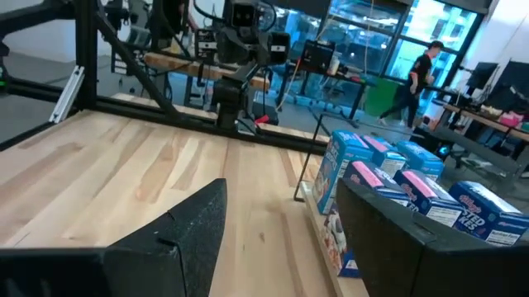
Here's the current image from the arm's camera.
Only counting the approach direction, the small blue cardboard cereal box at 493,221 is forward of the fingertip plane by 6.0 inches.
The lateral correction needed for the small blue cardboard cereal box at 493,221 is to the right.
